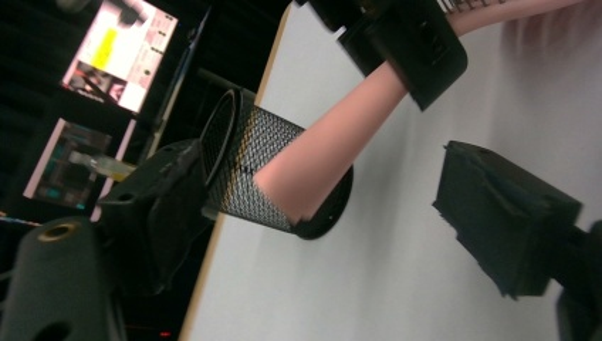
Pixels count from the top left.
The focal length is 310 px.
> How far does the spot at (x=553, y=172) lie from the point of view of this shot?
12.1 cm
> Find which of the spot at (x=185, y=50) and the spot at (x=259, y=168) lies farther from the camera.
The spot at (x=185, y=50)
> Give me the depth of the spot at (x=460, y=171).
8.4 cm
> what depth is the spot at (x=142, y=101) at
152.6 cm
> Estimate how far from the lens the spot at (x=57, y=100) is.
133.2 cm
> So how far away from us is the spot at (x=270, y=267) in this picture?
28.4 cm
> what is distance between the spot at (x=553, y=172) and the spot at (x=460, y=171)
6.7 cm
